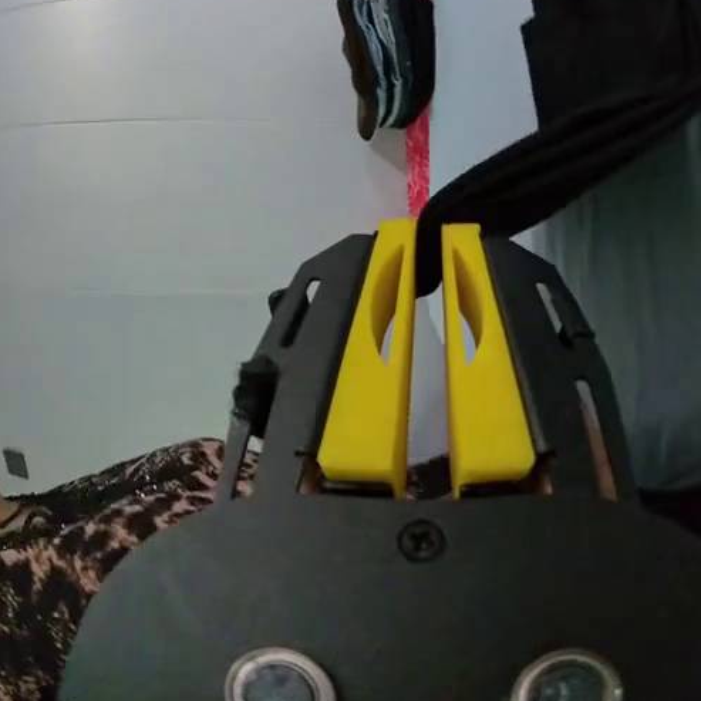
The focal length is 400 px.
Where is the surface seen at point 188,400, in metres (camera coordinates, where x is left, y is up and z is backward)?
(0.593, -0.199, -1.438)

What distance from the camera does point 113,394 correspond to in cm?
138.5

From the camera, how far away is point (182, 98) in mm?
1236

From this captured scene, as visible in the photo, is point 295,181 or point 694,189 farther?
point 295,181

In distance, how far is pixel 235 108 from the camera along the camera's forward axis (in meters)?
1.259

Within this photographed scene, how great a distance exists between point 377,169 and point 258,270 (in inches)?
22.12

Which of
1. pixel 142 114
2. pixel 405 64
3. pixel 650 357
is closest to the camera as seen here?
pixel 650 357

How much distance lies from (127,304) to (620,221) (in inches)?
59.20

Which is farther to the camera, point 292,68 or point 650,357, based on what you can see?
point 292,68

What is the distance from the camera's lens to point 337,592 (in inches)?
2.02

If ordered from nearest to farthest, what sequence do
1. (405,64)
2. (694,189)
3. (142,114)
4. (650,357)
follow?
(694,189), (650,357), (405,64), (142,114)

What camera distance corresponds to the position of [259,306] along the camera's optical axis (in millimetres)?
1403

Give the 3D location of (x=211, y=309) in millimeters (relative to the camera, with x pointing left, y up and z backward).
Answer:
(499, 129, -1395)

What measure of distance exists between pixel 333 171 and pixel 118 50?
3.475 ft

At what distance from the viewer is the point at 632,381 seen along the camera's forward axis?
1.155 ft

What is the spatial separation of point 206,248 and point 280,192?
13.00 inches

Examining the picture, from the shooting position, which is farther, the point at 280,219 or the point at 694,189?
the point at 280,219

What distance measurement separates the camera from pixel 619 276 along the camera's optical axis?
0.352m

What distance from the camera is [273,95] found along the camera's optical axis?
4.122 feet

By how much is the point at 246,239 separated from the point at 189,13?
3.221 feet

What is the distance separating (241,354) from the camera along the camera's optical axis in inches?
56.19

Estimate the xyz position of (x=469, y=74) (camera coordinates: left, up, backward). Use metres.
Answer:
(-0.238, 0.573, -0.667)

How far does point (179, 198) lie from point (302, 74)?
0.646 meters
